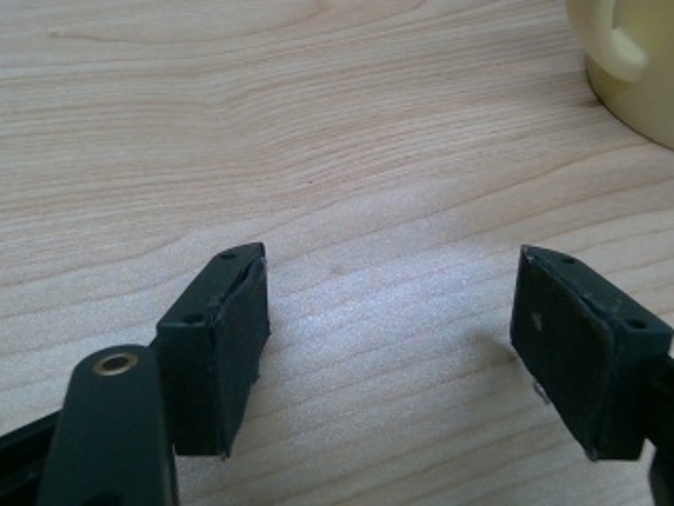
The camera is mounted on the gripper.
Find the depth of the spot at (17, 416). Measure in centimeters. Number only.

9.7

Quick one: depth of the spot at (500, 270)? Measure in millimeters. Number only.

119

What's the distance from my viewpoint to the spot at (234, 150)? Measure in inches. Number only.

5.4

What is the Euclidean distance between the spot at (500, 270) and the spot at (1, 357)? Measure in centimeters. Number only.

12.0

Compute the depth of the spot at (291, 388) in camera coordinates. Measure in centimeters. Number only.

10.2

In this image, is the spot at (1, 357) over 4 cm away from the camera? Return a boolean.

true

